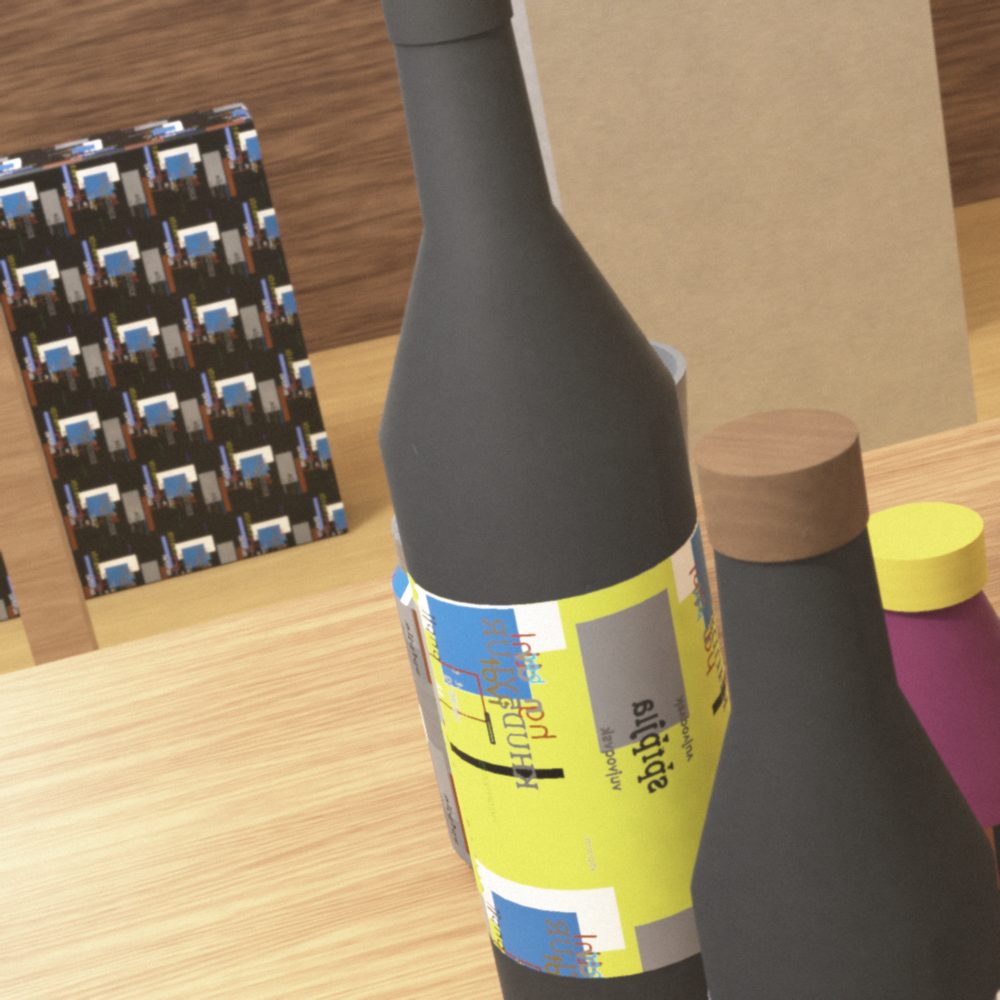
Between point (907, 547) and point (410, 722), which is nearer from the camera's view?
point (907, 547)

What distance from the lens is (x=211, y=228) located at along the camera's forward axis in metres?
3.146

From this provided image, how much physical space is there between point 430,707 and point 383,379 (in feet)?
10.480

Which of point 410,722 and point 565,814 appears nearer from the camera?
point 565,814

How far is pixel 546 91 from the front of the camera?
7.140ft

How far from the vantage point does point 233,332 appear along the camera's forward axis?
3203 millimetres

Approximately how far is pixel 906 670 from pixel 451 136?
162 millimetres

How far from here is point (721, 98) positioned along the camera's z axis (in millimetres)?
2212

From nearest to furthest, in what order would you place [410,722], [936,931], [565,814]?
[936,931] → [565,814] → [410,722]

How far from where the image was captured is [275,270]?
10.447 feet

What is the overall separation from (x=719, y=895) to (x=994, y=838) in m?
0.117

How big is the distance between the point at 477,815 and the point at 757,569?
8.24 inches

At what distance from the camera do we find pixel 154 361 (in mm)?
3195

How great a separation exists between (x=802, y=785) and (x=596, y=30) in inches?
70.60

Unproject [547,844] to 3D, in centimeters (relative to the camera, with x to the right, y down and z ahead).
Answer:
(1.2, 8.8, 60.4)

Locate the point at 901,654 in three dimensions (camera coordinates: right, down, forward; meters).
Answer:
(0.092, 0.035, 0.540)

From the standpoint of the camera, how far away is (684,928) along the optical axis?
0.616 m

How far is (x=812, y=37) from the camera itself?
86.97 inches

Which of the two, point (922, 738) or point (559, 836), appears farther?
point (559, 836)

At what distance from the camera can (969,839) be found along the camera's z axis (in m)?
0.452

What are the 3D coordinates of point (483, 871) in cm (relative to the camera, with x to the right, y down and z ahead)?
(-0.4, 9.9, 62.8)

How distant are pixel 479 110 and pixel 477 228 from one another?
2.8cm

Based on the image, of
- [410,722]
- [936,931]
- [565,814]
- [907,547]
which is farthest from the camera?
[410,722]
